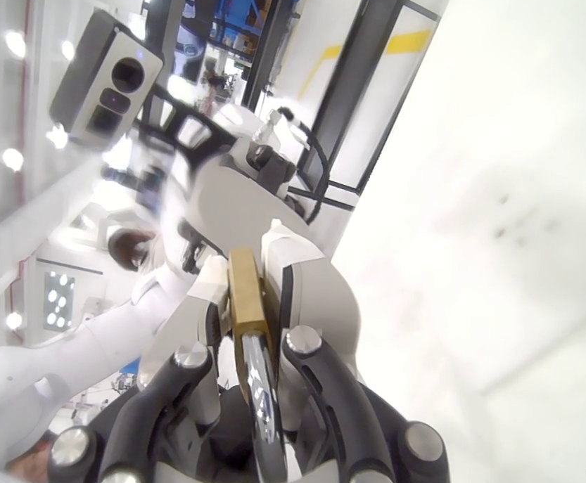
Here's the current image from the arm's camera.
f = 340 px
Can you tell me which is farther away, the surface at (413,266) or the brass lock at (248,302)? The surface at (413,266).
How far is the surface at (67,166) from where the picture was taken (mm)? 5074 millimetres.
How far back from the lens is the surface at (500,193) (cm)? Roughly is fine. 35 centimetres.
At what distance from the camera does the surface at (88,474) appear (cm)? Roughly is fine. 6 centimetres.
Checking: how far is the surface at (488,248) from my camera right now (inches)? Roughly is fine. 13 inches.
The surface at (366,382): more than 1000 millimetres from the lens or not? No.
